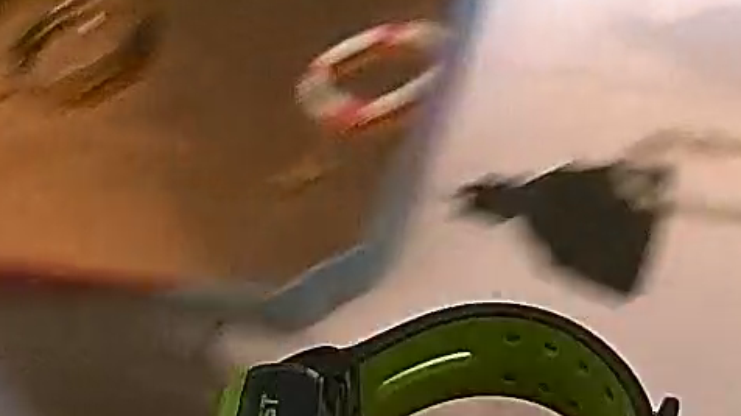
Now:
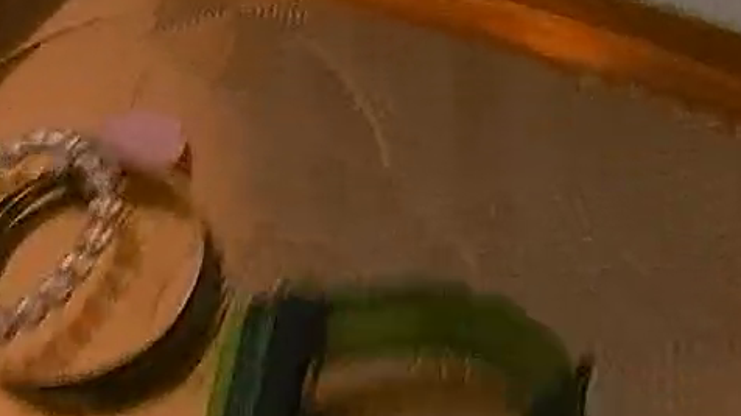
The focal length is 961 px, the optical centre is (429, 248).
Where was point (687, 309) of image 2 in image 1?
out of view
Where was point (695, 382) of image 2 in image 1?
[387, 14]
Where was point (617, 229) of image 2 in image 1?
out of view
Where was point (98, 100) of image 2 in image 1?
out of view
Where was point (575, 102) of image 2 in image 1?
out of view
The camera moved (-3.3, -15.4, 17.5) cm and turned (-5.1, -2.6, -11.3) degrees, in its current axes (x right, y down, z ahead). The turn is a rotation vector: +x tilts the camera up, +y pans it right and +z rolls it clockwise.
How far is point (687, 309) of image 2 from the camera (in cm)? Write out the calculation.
Match in image 1: out of view, so can't triangulate
Depth by eye ≈ 20.2 cm
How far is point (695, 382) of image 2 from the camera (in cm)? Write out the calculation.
Match in image 1: (387, 14)
Lens distortion: too large to triangulate
Depth by eye ≈ 19.2 cm
